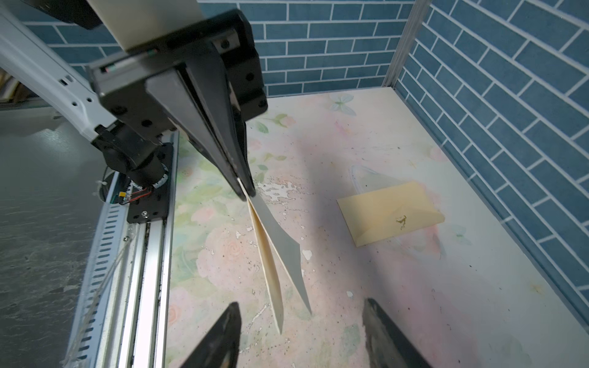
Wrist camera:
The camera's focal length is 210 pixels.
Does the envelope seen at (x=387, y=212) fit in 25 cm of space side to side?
Yep.

